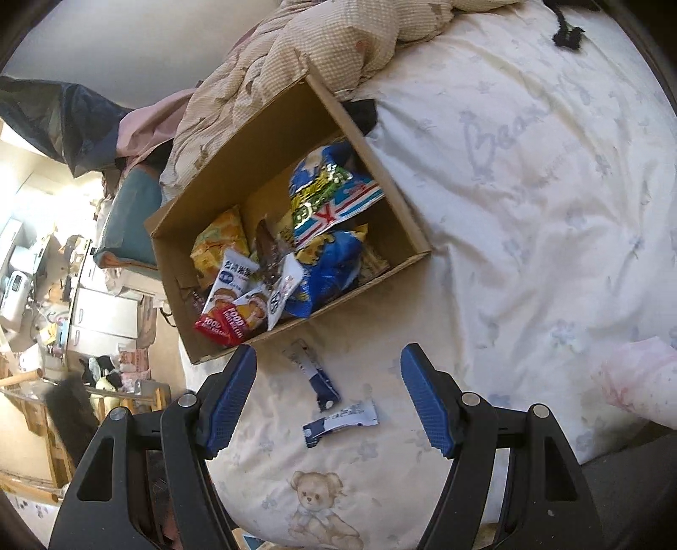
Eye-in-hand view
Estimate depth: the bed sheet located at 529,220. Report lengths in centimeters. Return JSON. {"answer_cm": 16.9}
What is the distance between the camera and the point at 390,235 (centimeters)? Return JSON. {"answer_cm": 25.1}
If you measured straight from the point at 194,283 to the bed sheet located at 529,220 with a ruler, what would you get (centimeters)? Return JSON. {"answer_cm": 39.0}
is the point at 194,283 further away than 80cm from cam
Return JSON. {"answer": false}
